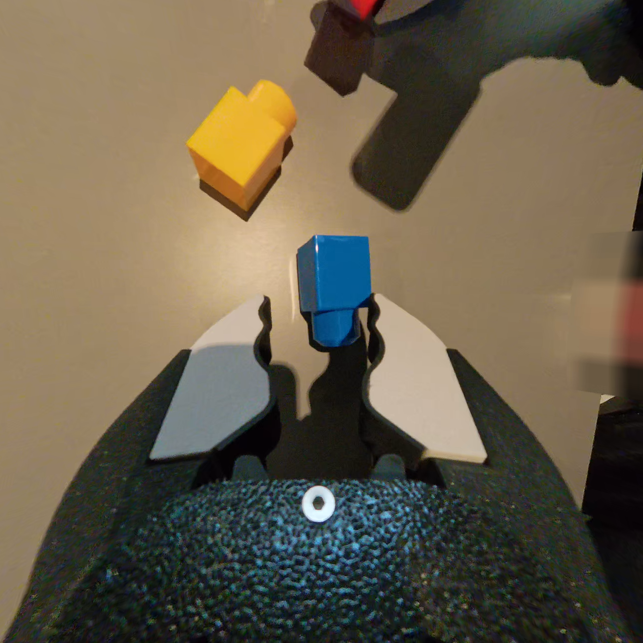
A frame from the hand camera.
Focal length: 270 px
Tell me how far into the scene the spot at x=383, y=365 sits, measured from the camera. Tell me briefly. Estimated at 0.087 m.
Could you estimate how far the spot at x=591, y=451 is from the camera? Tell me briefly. It's 0.235 m away.
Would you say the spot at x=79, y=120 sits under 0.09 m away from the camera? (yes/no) No
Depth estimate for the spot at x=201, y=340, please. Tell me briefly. 0.096 m or so.
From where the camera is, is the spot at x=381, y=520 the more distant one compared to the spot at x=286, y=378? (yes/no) No
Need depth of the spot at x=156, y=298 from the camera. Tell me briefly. I'd estimate 0.151 m.
